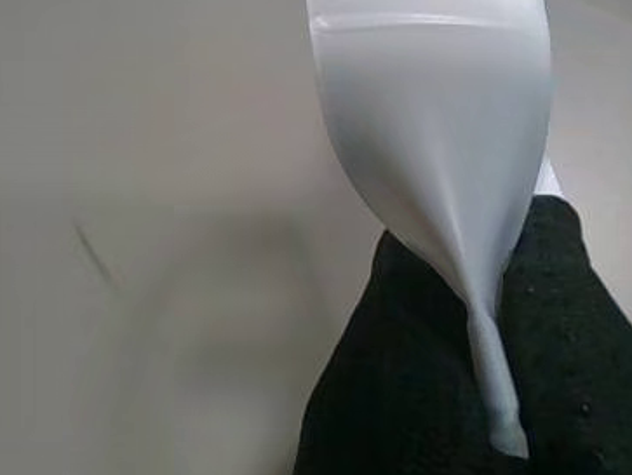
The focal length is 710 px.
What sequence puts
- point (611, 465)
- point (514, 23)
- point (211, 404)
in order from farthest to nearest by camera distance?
point (211, 404) → point (514, 23) → point (611, 465)

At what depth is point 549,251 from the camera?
0.237 ft

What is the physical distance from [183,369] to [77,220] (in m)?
0.07

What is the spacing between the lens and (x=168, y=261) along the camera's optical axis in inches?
9.52

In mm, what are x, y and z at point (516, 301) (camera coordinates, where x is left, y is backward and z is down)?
(-19, -68, 6)

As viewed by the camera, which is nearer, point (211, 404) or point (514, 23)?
point (514, 23)

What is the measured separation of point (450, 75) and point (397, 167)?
1.3 centimetres

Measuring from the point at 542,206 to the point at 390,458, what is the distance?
0.121ft

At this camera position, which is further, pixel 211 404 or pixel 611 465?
pixel 211 404

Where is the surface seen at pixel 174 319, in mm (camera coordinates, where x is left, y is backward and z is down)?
(43, -231, 25)

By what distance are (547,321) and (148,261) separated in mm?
192

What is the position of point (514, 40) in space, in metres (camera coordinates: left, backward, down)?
(-0.023, -0.079, -0.023)

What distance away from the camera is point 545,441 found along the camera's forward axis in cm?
6.0

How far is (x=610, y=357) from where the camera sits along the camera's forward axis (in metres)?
0.06

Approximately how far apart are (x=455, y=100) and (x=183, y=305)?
0.563 ft

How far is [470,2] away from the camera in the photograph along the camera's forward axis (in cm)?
8.2

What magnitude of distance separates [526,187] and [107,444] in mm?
171

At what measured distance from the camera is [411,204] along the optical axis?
0.240 ft

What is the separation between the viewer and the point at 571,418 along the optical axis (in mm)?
59

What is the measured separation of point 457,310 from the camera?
7.1 centimetres

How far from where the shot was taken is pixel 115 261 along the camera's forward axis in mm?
243

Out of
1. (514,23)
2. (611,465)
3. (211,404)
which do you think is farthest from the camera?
(211,404)
